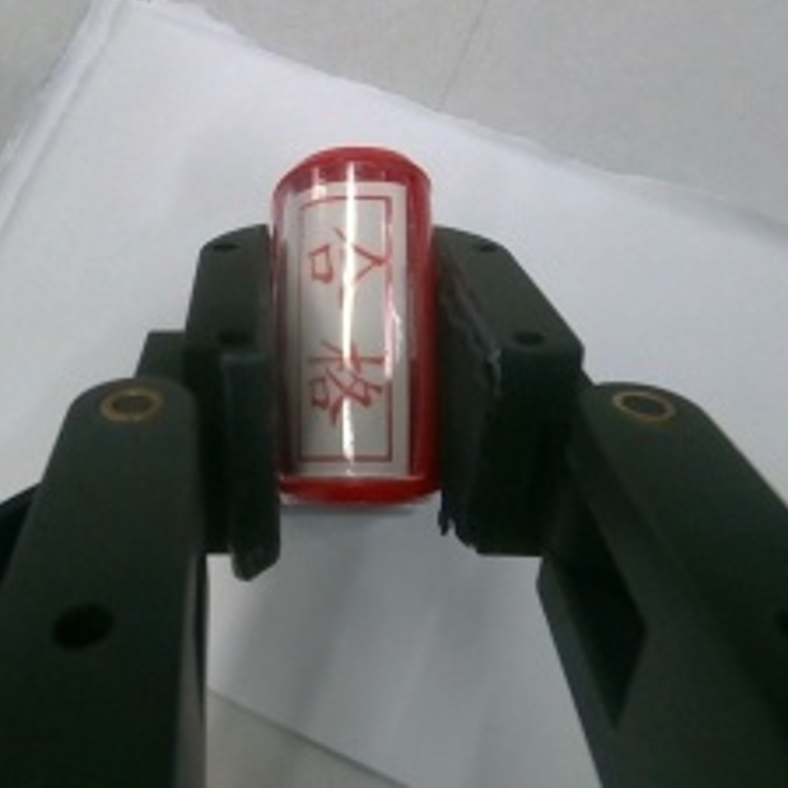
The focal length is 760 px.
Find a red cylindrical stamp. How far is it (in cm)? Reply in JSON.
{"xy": [351, 225], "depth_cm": 9.8}
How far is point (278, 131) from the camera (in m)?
0.138
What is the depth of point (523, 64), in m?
0.142
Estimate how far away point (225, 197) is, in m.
0.136
